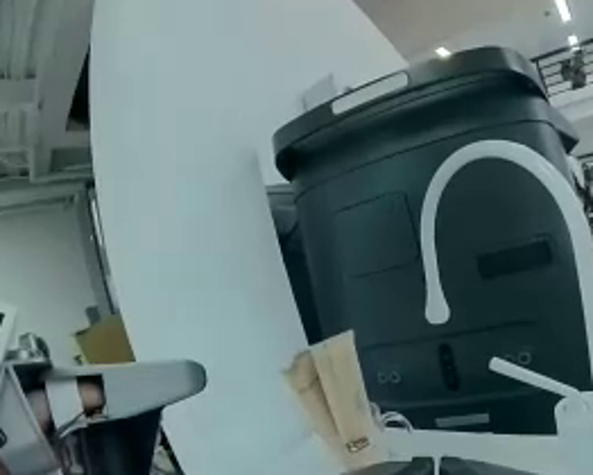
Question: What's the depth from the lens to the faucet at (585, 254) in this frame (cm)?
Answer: Around 18.0 cm

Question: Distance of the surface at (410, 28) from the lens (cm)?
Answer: Around 533.9 cm

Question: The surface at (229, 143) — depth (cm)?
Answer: Around 64.6 cm

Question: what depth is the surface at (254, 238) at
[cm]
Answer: Around 63.1 cm

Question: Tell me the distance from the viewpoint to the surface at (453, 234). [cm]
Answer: Around 49.2 cm

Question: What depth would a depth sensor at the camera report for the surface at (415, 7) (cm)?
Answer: Around 519.3 cm

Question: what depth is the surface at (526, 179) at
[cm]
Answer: Around 43.4 cm

